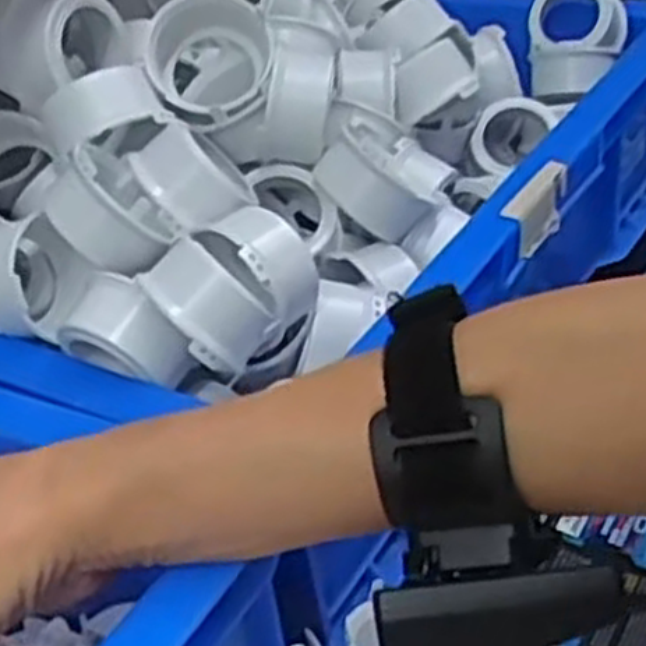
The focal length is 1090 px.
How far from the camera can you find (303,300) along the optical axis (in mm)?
416

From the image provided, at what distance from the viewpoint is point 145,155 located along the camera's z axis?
43.0cm

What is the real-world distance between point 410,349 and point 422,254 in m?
0.18

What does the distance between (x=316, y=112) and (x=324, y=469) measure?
217mm

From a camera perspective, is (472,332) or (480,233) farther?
(480,233)

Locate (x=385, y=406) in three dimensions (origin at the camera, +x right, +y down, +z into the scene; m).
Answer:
(0.017, 0.022, 0.291)

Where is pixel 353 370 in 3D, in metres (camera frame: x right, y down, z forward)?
(0.009, 0.013, 0.305)

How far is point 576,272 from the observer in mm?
616

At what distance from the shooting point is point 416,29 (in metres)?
0.53

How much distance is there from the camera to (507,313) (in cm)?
29.3

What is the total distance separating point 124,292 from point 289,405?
0.401 feet

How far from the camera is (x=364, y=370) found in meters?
0.30

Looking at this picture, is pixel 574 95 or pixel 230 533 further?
pixel 574 95

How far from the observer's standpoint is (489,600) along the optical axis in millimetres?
299

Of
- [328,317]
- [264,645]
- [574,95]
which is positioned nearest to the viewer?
[264,645]

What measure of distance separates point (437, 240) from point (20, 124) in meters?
0.19

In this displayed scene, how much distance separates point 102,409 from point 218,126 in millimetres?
135

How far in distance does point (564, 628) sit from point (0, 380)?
0.23m

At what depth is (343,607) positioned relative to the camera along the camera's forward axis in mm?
425

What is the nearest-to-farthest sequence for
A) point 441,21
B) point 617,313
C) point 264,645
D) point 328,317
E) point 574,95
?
point 617,313
point 264,645
point 328,317
point 441,21
point 574,95

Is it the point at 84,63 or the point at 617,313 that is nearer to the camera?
the point at 617,313

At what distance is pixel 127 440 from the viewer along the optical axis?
0.31 metres

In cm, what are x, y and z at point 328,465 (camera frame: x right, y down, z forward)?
(0.2, 3.9, 29.6)
